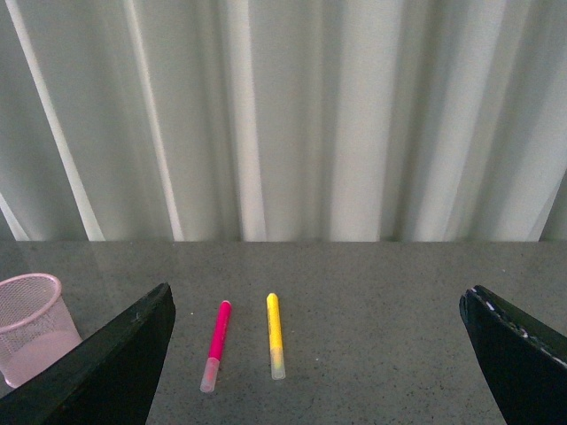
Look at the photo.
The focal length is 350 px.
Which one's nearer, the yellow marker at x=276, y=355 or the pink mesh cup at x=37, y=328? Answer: the pink mesh cup
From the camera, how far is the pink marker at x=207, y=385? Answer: 15.4 inches
